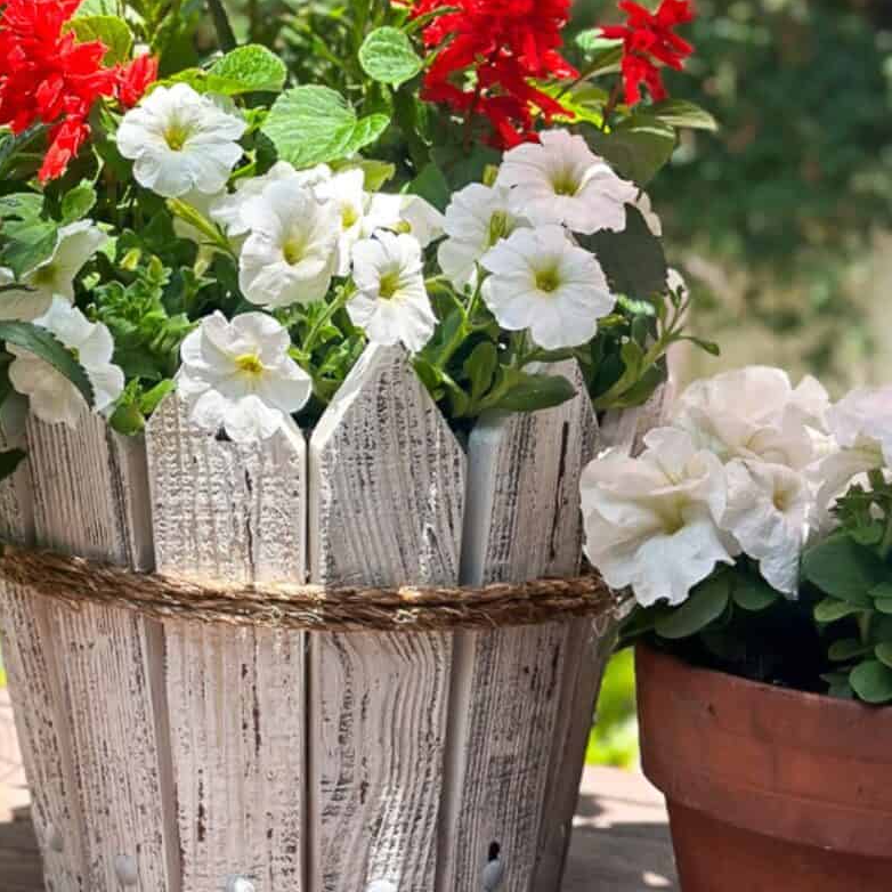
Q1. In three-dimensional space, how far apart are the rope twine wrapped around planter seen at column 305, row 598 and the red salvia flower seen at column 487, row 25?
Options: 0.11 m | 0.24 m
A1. 0.24 m

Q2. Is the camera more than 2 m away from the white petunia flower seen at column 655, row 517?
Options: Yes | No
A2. No

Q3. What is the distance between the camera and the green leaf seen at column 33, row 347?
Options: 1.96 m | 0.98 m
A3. 0.98 m

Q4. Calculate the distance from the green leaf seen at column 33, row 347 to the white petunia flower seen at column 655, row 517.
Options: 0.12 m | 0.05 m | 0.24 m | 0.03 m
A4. 0.24 m

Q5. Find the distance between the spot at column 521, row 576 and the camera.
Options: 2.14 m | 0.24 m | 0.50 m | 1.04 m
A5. 1.04 m

